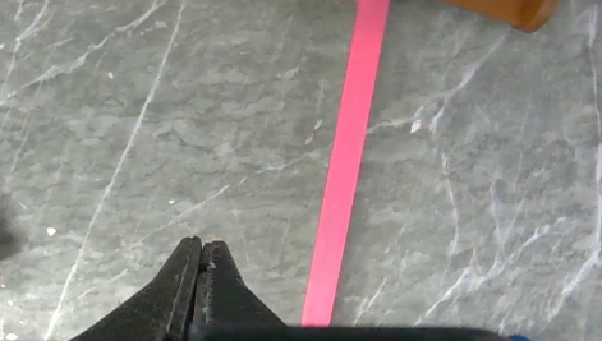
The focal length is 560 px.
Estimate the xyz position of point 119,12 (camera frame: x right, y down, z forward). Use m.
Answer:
(-0.138, -0.120, 0.407)

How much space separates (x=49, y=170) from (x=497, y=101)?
0.360 meters

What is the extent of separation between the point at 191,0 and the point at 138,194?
15.5cm

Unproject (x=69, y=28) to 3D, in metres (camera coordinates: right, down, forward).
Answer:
(-0.175, -0.108, 0.402)

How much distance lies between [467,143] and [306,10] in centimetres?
16.8

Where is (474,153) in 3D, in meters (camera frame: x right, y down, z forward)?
(0.138, -0.013, 0.470)

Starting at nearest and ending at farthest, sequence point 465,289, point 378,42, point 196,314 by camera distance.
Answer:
1. point 196,314
2. point 378,42
3. point 465,289

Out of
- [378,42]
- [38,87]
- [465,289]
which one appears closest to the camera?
[38,87]

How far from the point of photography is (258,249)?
44.7 centimetres

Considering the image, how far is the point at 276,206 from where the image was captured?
1.463ft

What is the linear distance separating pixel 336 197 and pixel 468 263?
126 mm

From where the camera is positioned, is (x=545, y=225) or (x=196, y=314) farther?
(x=545, y=225)

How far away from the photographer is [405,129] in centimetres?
45.8

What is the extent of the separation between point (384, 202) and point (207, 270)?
14.14 inches

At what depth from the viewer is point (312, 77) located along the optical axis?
439mm

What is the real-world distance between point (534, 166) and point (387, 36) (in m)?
0.163

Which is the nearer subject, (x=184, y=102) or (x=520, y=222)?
(x=184, y=102)

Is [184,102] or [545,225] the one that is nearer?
[184,102]

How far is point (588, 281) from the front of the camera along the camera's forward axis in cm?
50.2

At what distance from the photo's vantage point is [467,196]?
473 millimetres

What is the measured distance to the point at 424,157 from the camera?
463 millimetres

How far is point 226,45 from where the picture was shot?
42.4 cm

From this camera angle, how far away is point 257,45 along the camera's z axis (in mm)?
429
